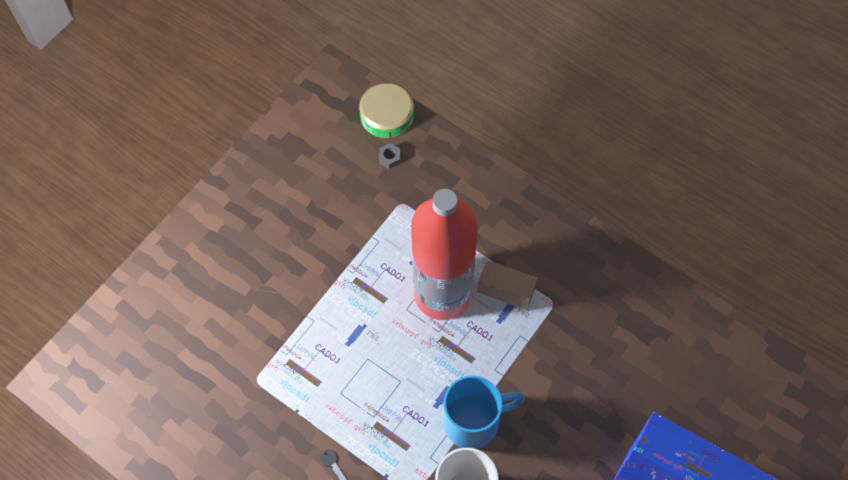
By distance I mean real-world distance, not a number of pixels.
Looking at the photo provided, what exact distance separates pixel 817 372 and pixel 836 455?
122 mm

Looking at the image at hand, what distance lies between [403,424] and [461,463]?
11.2 cm

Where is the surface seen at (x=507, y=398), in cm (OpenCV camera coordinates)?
(11.4, 21.6, 157.4)

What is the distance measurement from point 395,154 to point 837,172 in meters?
1.34

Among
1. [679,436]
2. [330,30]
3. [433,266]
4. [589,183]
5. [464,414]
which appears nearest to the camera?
[679,436]

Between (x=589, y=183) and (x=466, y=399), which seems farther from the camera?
(x=589, y=183)

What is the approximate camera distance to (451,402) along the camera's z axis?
163.9cm

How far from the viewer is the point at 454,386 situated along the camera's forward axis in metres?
1.58

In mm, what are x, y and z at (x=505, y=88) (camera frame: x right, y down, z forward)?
(197, -366, 2797)

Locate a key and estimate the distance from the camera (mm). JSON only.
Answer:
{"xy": [331, 462], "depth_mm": 1617}

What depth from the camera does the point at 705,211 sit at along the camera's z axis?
8.716ft

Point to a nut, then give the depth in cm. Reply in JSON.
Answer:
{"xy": [387, 150], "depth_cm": 181.4}

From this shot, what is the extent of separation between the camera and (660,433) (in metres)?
1.42

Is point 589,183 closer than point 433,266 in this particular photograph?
No

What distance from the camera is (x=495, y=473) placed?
60.03 inches

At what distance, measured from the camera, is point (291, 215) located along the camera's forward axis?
5.840ft

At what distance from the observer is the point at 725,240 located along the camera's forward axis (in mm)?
2626

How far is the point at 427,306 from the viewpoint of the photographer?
65.84 inches

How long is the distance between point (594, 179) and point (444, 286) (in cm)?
118.5
